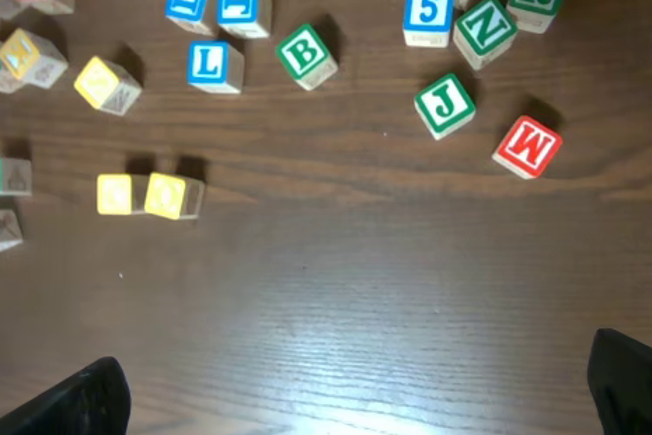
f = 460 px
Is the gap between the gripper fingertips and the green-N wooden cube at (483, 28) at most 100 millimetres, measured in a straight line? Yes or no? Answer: No.
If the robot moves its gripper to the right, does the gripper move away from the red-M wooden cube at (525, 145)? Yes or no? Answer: No.
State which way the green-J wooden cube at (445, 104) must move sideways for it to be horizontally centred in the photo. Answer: left
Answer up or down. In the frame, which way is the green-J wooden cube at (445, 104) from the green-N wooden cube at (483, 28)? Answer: down
